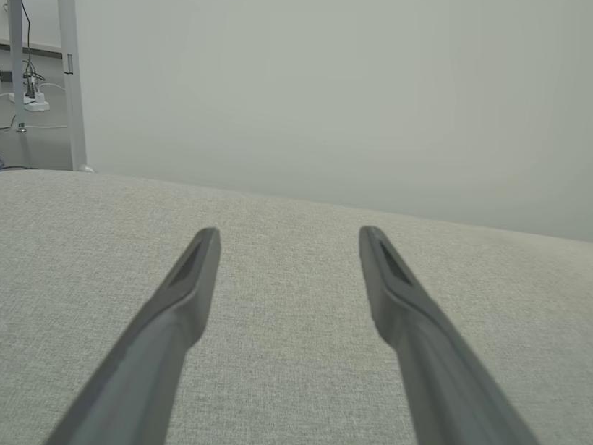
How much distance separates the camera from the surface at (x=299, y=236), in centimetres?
39.0 cm

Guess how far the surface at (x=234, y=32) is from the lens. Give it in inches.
22.7 in

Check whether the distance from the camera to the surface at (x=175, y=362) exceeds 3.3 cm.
yep

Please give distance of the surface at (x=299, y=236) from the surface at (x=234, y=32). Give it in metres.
0.396 m

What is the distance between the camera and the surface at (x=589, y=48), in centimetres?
61.3 cm

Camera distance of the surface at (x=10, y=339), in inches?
8.6 in

